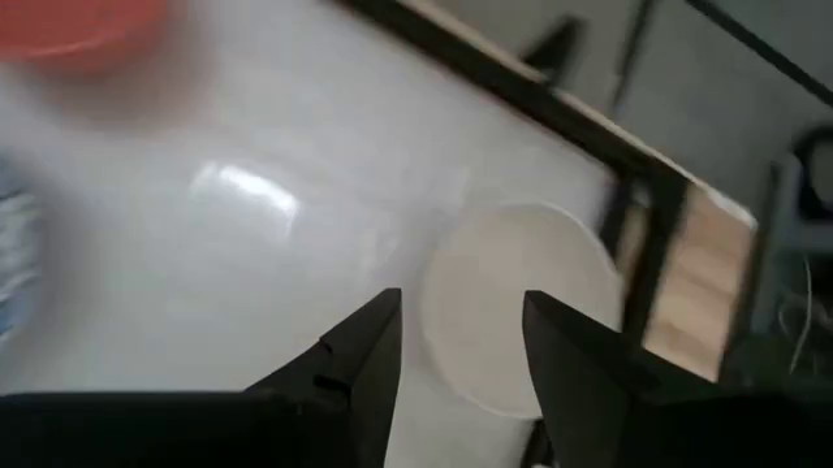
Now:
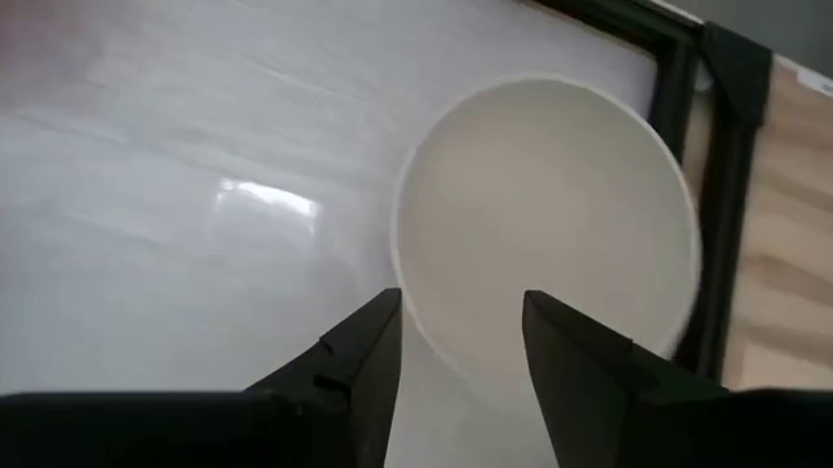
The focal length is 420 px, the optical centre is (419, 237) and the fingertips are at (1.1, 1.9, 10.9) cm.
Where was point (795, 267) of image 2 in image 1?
[686, 335]
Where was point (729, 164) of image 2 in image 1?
[654, 256]
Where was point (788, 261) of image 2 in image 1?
[685, 331]
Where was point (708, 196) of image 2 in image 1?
[637, 278]
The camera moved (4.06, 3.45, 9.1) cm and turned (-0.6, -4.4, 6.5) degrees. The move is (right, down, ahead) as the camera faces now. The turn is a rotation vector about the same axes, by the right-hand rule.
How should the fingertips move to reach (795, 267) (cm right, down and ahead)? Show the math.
Match in image 1: (686, 335)
Lens distortion: small
Without the rotation = (686, 335) rotated by (0.6, 4.4, -6.5) degrees = (743, 301)
Disparity in x = 743 - 795 = -52 px
Pixels from centre = 743 - 419 = 324 px
Depth = (focal length × move right - pixels from centre × move ahead) / disparity = (420 × 4.06 - 324 × 9.1) / (-52) = (1705.2 - 2948.4) / (-52) = -1243.2 / (-52) = 23.9 cm
Right of the camera ≈ 21.7 cm
Down from the camera ≈ 1.7 cm
Offset = (right, down, depth) - fingertips = (21.7, 1.7, 23.9) - (1.1, 1.9, 10.9) = (20.6, -0.2, 13.0) cm
Would closing now pinch that exact spot? no
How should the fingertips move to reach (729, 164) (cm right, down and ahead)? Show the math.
Match in image 1: (654, 256)
Lens distortion: small
Without the rotation = (654, 256) rotated by (0.6, 4.4, -6.5) degrees = (699, 223)
Disparity in y = 223 - 164 = 59 px
Pixels from centre = 223 - 237 = -14 px
Depth = (focal length × move down - pixels from centre × move ahead) / disparity = (420 × 3.45 - (-14) × 9.1) / 59 = (1449 - (-127.4)) / 59 = 1576.4 / 59 = 26.7 cm
Right of the camera ≈ 19.9 cm
Down from the camera ≈ -4.7 cm
Offset = (right, down, depth) - fingertips = (19.9, -4.7, 26.7) - (1.1, 1.9, 10.9) = (18.8, -6.6, 15.8) cm
Would closing now pinch that exact spot? no
